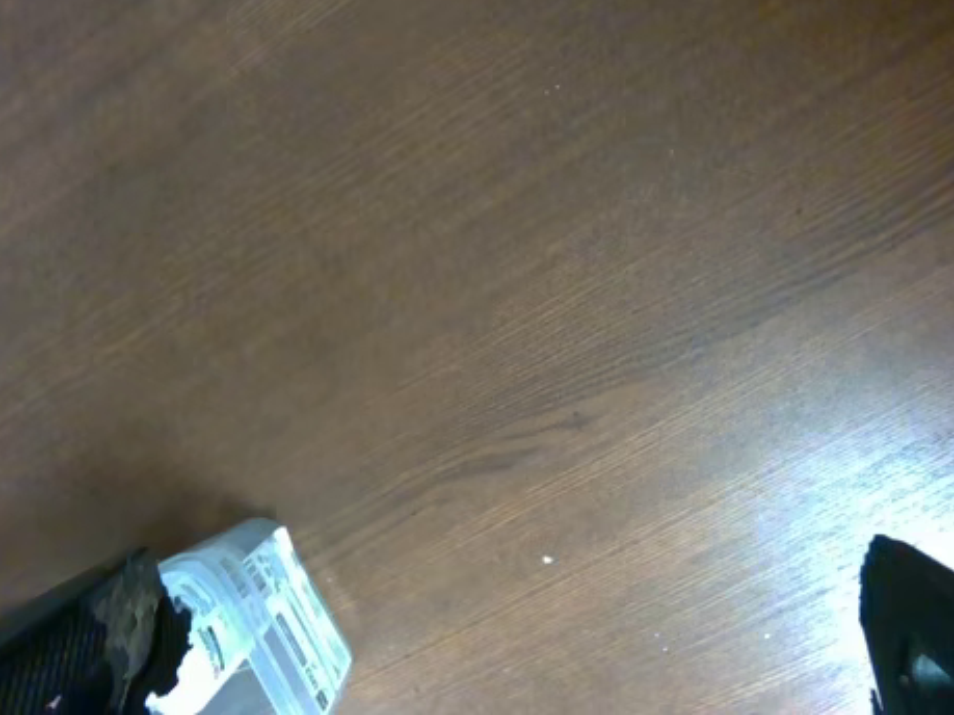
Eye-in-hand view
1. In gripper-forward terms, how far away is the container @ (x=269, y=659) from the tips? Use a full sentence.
The approach-axis offset between the TCP and the container is 6.0 inches.
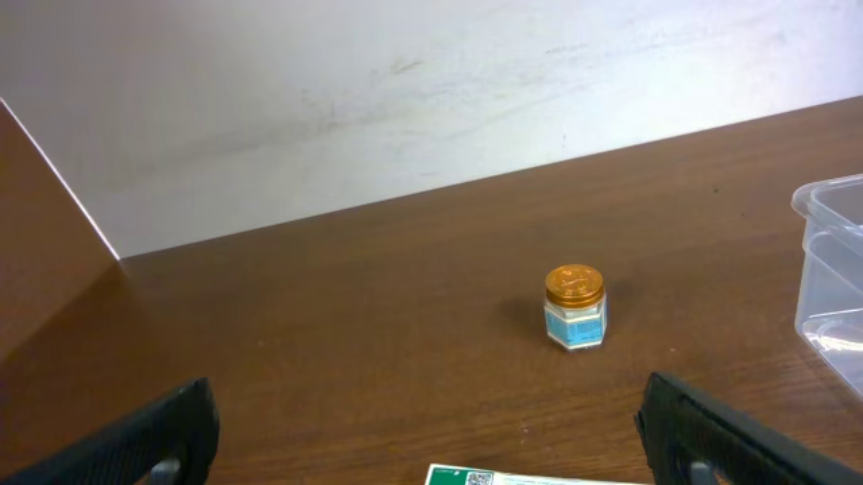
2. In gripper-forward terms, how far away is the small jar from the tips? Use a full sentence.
The approach-axis offset between the TCP and the small jar is 7.0 inches.
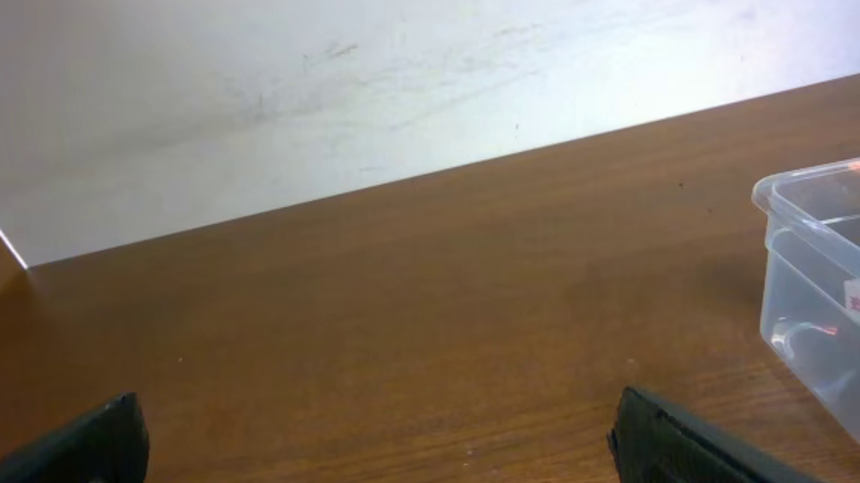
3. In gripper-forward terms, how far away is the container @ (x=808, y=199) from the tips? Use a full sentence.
The approach-axis offset between the TCP and the container is 6.7 inches.
